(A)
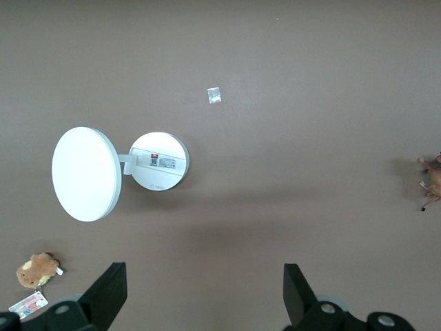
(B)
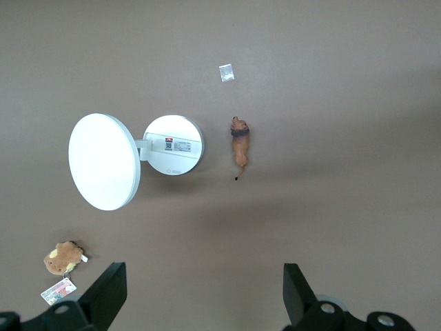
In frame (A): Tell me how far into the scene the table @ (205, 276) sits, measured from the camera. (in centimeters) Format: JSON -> {"value_cm": 58.6}
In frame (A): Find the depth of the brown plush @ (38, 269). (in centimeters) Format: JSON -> {"value_cm": 56.7}
